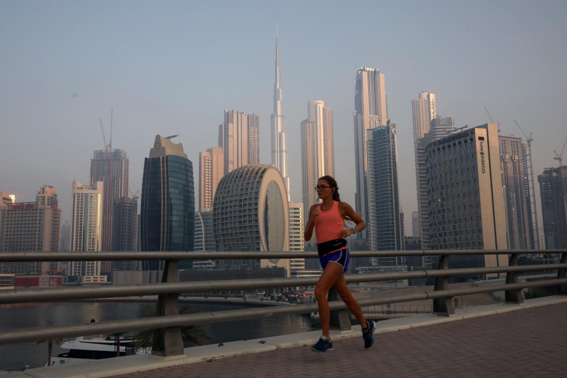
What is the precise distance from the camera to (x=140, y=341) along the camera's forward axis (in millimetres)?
22453

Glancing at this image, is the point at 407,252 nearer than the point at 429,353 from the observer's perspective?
No

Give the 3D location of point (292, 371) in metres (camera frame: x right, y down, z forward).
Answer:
(0.08, 1.59, 4.29)

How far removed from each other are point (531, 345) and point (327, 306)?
7.26ft

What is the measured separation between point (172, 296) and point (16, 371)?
146 cm

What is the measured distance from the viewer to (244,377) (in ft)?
13.3

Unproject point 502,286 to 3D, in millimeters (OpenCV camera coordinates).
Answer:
(3614, 1610, 8109)

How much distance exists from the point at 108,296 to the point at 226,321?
123cm

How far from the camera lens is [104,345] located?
41.0 metres

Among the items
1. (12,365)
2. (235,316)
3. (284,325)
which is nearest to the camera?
(235,316)

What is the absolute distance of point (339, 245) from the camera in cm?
545

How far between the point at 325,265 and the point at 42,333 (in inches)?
112

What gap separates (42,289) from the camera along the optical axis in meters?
4.02

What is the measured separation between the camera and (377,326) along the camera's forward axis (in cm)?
661

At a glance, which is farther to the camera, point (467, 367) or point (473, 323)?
point (473, 323)

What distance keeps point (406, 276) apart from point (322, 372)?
2.90 metres

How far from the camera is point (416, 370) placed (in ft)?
14.1

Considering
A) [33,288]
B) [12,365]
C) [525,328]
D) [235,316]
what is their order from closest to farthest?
[33,288]
[235,316]
[525,328]
[12,365]

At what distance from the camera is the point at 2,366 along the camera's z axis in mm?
51469

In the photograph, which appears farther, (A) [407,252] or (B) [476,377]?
(A) [407,252]

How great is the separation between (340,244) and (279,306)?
959 mm

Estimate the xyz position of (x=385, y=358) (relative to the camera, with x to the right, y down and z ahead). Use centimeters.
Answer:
(100, 166, 481)

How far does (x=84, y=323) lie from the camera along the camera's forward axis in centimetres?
419
